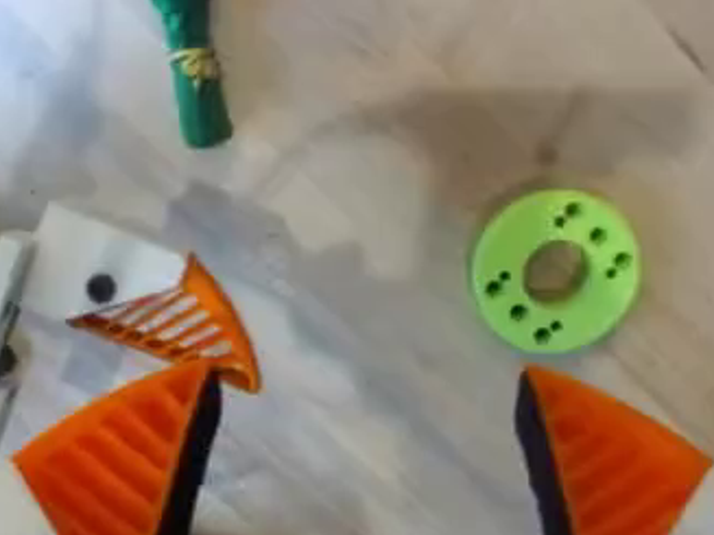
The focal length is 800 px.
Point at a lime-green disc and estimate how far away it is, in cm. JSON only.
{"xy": [557, 215], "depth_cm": 42.0}
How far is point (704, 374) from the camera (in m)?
0.459
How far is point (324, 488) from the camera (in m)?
0.496
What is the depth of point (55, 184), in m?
0.452
